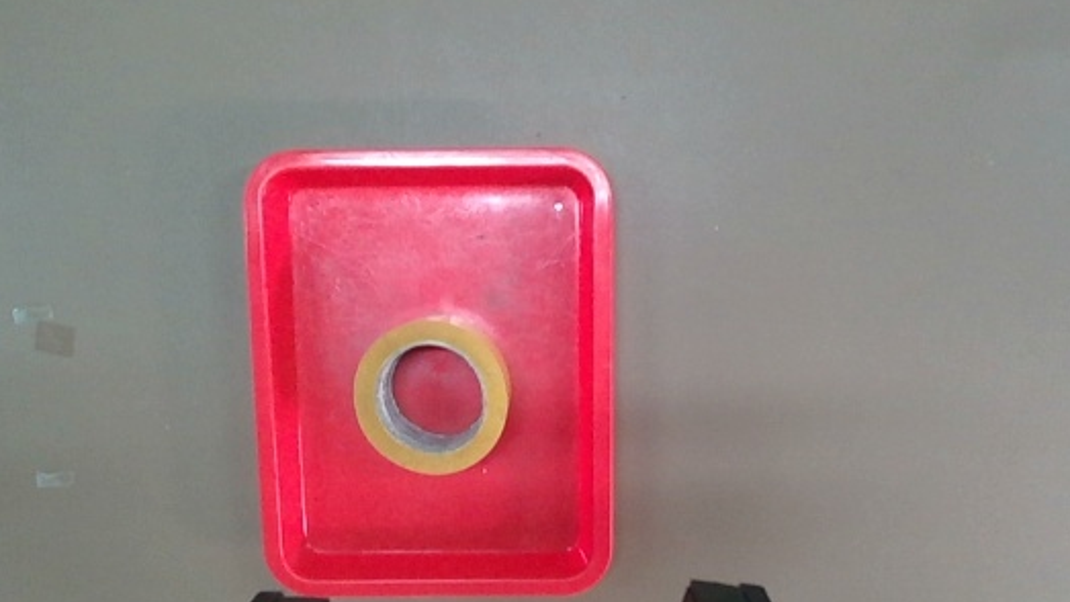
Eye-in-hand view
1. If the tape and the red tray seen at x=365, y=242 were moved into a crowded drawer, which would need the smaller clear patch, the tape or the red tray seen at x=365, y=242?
the tape
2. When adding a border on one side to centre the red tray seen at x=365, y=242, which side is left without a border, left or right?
right
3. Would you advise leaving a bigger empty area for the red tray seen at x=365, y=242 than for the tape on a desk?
yes
